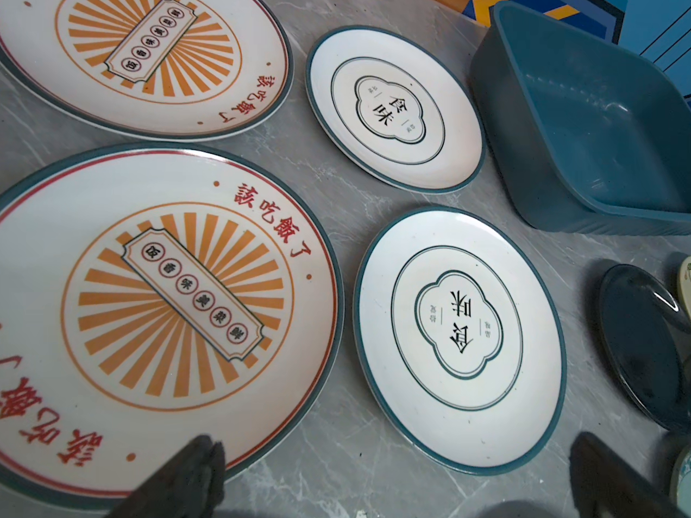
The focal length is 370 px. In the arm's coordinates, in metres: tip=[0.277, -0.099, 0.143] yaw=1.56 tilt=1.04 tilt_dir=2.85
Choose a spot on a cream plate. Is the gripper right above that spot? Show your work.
Cream plate: pixel (457, 326)
Going straight down, the gripper lands at: (286, 464)
Offset right in the image ≈ 0.115 m
Offset up in the image ≈ 0.085 m
Image right, in the arm's axes = (cos(yaw), sin(yaw)) = (cos(1.56), sin(1.56)) = (0.011, 1.000)
Image up, in the arm's axes = (-sin(yaw), cos(yaw)) = (-1.000, 0.011)
Move = offset right · image right + offset up · image up = 0.115 · (0.011, 1.000) + 0.085 · (-1.000, 0.011) = (-0.084, 0.116) m
Target = tip + move = (0.277, -0.099) + (-0.084, 0.116) = (0.193, 0.017) m
Distance to move = √((-0.084)² + 0.116²) = 0.143 m
Lined up (within 0.02 m)? 0.143 ≥ 0.02, so no
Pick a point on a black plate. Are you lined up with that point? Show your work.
Black plate: pixel (653, 344)
Going straight down, the gripper lands at: (286, 464)
Offset right in the image ≈ 0.355 m
Offset up in the image ≈ 0.098 m
Image right, in the arm's axes = (cos(yaw), sin(yaw)) = (cos(1.56), sin(1.56)) = (0.011, 1.000)
Image up, in the arm's axes = (-sin(yaw), cos(yaw)) = (-1.000, 0.011)
Move = offset right · image right + offset up · image up = 0.355 · (0.011, 1.000) + 0.098 · (-1.000, 0.011) = (-0.094, 0.356) m
Target = tip + move = (0.277, -0.099) + (-0.094, 0.356) = (0.183, 0.257) m
Distance to move = √((-0.094)² + 0.356²) = 0.368 m
Lined up (within 0.02 m)? 0.368 ≥ 0.02, so no
